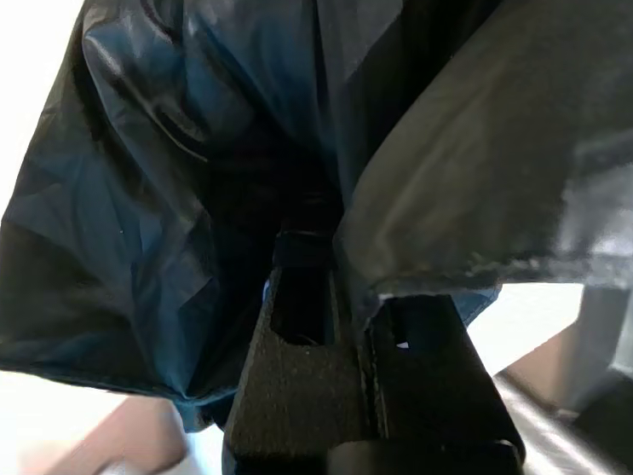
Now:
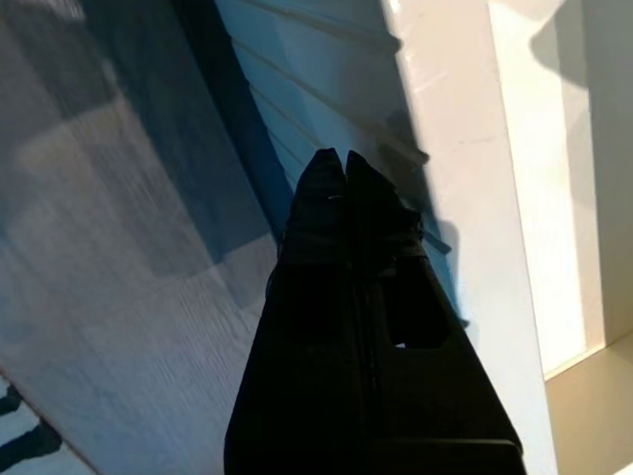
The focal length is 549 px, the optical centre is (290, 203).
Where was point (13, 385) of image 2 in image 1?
out of view
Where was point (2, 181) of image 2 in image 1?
out of view
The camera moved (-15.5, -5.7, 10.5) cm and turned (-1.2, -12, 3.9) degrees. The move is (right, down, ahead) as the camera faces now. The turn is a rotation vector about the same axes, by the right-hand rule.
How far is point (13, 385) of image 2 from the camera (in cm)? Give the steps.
Same point in image 1: out of view, so can't triangulate
Estimated depth ≈ 54.2 cm
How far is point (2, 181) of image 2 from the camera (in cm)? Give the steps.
Same point in image 1: out of view, so can't triangulate
Estimated depth ≈ 47.1 cm
